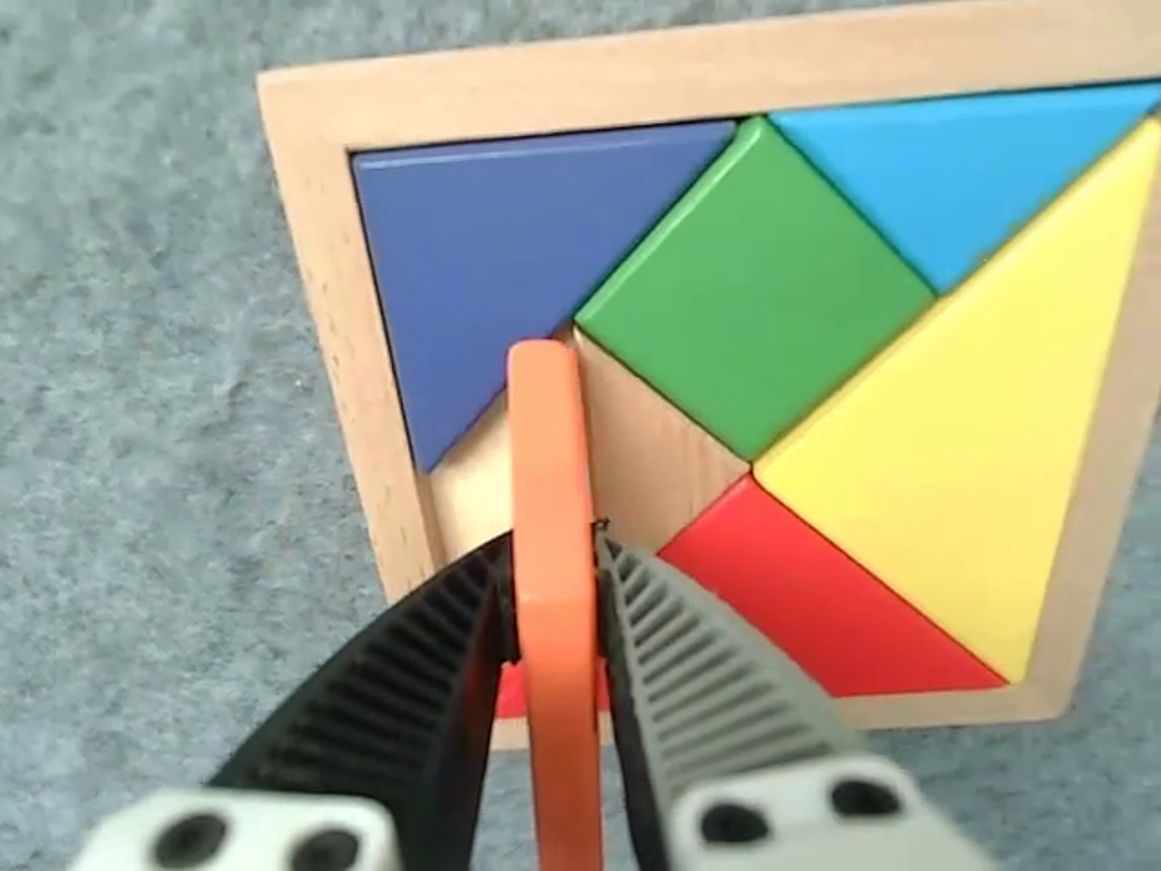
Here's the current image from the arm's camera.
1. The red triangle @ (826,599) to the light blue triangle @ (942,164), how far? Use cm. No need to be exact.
7 cm
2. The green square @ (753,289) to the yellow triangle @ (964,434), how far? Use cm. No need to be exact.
4 cm
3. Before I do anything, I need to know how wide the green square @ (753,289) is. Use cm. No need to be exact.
3 cm
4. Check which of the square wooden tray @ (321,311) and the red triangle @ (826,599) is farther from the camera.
the red triangle
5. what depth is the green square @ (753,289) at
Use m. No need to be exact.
0.11 m
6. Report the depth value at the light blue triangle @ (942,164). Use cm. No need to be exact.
10 cm
